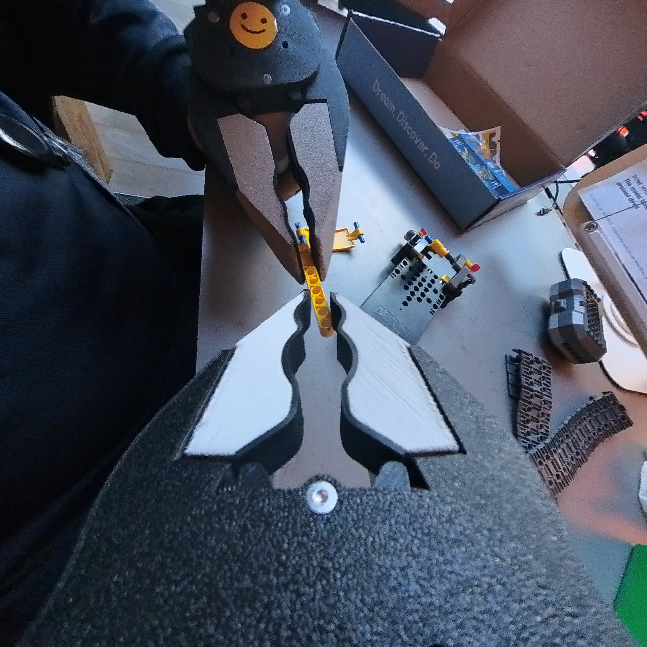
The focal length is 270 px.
the point at (54, 257) depth from viewpoint:
15.9 centimeters.
farther from viewpoint the point at (584, 360) vs the point at (3, 19):
The point at (584, 360).
lens-to-point at (257, 374) distance:
8.5 centimeters.
distant one of the point at (341, 95), the point at (595, 202):
The point at (595, 202).
range the point at (595, 202) to the point at (341, 95):
37.0 centimeters.
the point at (218, 231) distance from lens:
23.7 centimeters.
